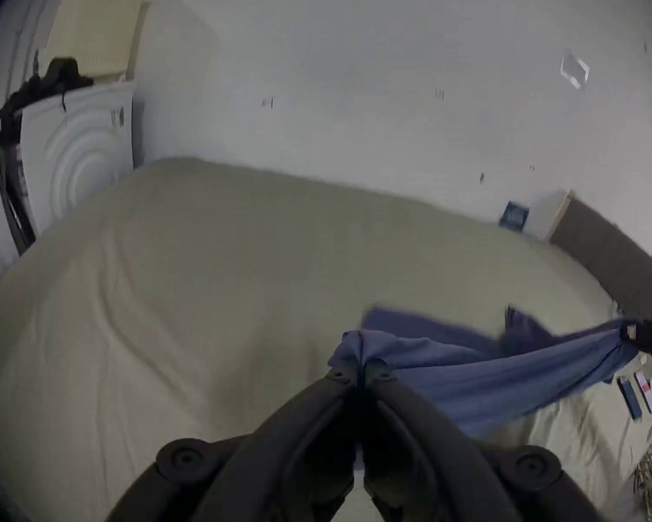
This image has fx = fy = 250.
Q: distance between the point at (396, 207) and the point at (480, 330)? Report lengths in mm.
About 583 mm.
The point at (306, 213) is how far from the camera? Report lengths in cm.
About 66.2 cm.
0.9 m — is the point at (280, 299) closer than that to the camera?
Yes.
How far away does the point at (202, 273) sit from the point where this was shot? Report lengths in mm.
About 400 mm.
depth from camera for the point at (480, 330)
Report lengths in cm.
About 39.8 cm.
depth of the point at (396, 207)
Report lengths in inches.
About 34.4 in.
